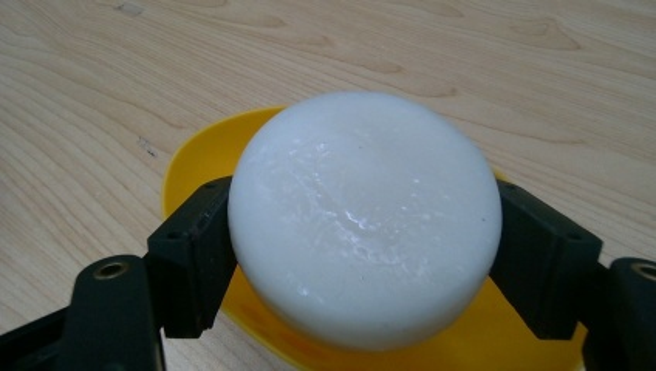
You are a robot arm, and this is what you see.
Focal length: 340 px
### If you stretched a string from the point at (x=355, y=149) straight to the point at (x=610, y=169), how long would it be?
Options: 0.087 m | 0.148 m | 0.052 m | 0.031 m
0.148 m

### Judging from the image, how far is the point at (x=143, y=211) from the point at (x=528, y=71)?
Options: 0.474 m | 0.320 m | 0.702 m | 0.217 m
0.217 m

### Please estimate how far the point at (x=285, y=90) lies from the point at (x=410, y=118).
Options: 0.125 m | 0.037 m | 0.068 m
0.125 m

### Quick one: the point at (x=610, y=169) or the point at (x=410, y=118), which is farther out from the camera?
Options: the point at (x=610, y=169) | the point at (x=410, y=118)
the point at (x=610, y=169)

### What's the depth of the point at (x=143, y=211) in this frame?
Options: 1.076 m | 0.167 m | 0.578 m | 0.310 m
0.167 m

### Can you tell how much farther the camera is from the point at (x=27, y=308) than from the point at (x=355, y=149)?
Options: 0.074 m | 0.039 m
0.074 m

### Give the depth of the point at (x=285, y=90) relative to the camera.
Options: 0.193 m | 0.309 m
0.193 m

